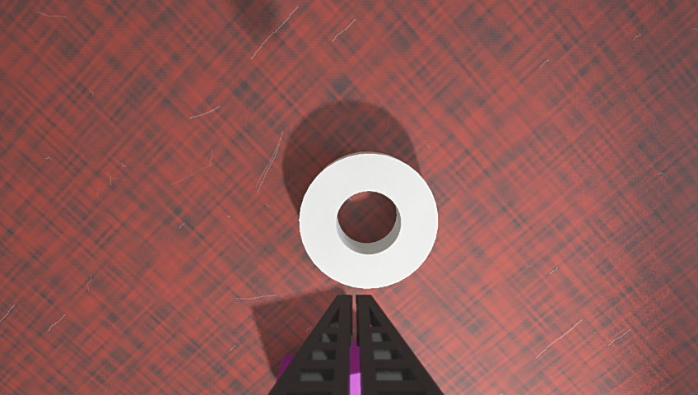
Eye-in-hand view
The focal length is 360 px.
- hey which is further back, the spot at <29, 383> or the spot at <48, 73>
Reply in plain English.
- The farther one is the spot at <29, 383>.
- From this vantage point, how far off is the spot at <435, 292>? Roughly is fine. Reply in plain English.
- The camera is 20 centimetres from the spot at <435, 292>.
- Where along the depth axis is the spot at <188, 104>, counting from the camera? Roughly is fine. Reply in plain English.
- 19 centimetres.
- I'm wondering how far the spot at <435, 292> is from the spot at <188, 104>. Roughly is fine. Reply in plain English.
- It comes to 17 centimetres.
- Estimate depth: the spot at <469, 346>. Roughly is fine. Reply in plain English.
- Estimated at 21 centimetres.
